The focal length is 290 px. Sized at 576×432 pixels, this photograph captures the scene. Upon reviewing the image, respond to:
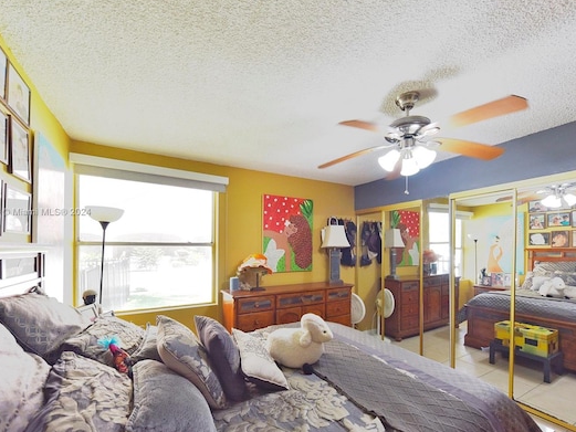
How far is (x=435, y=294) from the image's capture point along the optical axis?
11.0 feet

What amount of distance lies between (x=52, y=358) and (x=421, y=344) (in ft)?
11.5

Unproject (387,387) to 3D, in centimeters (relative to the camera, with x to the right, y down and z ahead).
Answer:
(48, 82, 139)

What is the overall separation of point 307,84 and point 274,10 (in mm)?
570

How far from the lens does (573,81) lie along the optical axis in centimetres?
162

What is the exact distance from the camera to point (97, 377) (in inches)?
43.8

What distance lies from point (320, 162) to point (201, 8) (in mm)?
2301

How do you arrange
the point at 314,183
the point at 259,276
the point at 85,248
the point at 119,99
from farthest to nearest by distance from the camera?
the point at 314,183 → the point at 259,276 → the point at 85,248 → the point at 119,99

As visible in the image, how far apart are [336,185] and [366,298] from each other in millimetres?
1760

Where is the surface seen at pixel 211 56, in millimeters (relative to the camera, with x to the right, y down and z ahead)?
(-386, -818, 1520)

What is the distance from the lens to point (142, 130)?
255 cm

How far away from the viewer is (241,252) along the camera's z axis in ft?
12.0

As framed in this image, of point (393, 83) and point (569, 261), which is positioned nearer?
point (393, 83)

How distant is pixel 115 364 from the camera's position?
1330mm

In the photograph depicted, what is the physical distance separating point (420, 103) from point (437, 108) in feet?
0.57

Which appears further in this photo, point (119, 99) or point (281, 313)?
point (281, 313)

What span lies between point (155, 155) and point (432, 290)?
3.46 m

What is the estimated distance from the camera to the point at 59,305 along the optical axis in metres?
1.51

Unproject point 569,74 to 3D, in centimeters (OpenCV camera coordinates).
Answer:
(159, -80, 156)

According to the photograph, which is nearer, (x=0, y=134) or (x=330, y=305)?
(x=0, y=134)

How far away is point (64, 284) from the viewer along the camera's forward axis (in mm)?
2477

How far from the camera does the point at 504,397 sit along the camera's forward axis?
4.39 ft

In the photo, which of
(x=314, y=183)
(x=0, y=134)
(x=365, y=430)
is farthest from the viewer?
(x=314, y=183)
